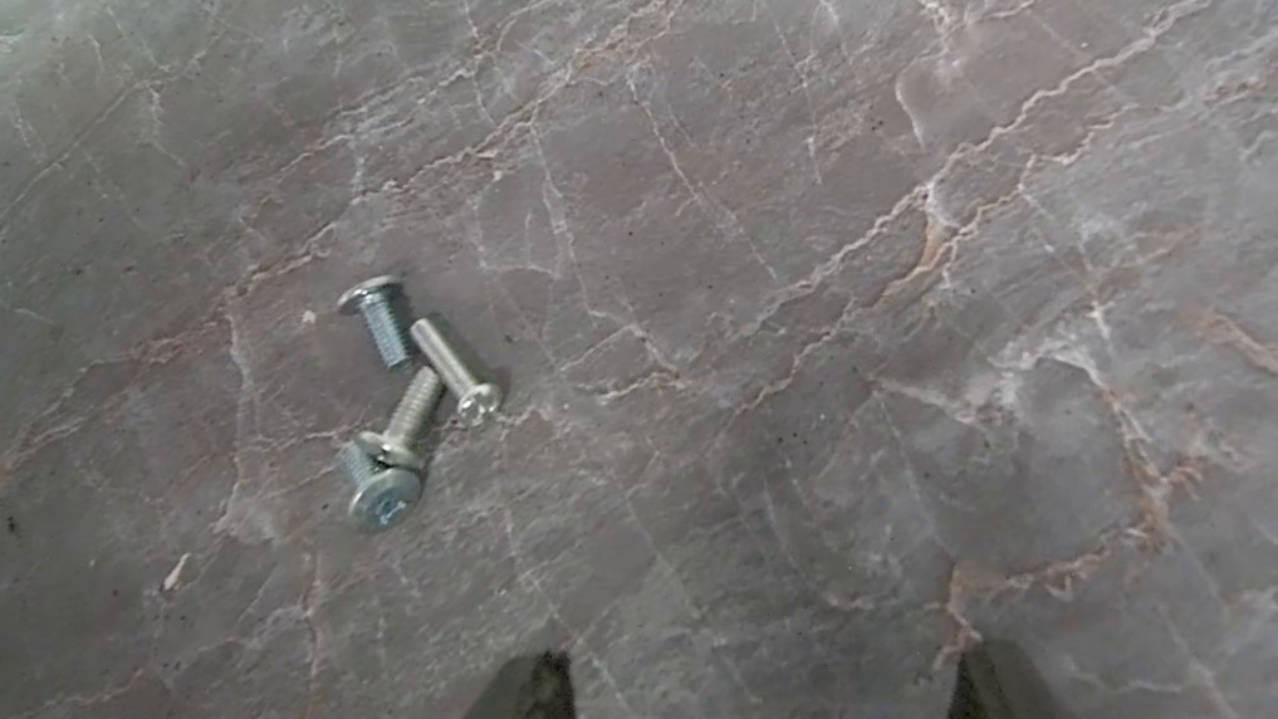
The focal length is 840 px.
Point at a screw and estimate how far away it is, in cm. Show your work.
Location: (439, 347)
Edges: (411, 326), (489, 415)
Span in pixels = sqrt((489 - 411)**2 + (415 - 326)**2) = 118 px
True span ~ 2.2 cm
Distance from the camera = focal length * true span / span in pixels = 840 * 2.2 / 118 = 15.7 cm
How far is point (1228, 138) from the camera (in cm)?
13.5
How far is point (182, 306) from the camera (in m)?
0.17
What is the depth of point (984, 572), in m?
0.12
